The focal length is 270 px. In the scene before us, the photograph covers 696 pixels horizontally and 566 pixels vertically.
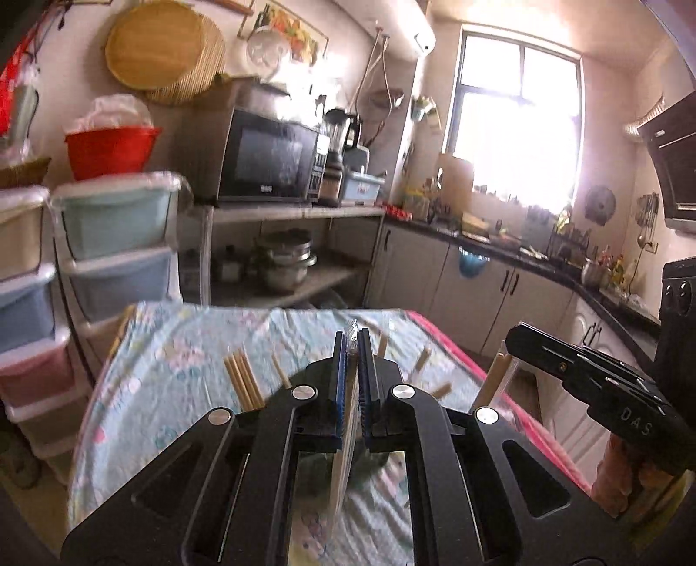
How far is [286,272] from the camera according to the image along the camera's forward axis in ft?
3.283

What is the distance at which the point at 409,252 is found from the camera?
1580 millimetres

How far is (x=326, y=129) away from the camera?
1.026m

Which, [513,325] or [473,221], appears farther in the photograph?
[473,221]

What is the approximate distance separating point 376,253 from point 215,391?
137.5 centimetres

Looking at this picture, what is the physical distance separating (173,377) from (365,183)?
1.274 meters

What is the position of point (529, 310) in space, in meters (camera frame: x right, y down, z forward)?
(1.044, 0.187, 1.277)

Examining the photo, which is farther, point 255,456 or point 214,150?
point 214,150

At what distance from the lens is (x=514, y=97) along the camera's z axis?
150.0cm

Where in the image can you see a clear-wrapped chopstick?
(349, 437)

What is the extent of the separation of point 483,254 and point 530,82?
1.679 meters

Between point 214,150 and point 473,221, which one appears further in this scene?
point 473,221

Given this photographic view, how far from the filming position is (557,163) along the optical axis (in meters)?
1.452

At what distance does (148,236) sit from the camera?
51.6 centimetres

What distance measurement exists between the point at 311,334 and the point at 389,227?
1.153 m

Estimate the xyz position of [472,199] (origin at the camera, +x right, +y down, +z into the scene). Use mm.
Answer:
(947, -587, 1813)

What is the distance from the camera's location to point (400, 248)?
1602 millimetres

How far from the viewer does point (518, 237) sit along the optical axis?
1561 millimetres
